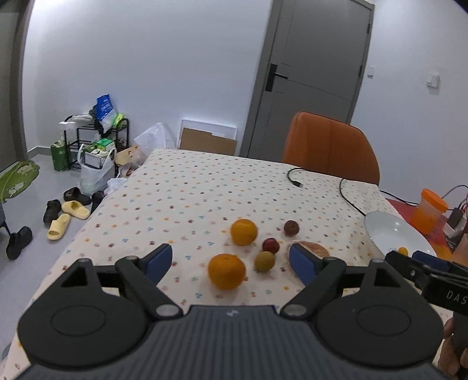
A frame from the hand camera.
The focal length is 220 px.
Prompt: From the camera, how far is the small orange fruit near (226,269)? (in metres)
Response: 0.22

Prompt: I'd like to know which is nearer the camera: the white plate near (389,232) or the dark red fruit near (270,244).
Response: dark red fruit

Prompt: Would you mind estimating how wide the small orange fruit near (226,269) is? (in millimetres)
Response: 41

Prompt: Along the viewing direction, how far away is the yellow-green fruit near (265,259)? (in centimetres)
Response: 26

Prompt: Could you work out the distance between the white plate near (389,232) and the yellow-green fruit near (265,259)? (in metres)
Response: 0.32

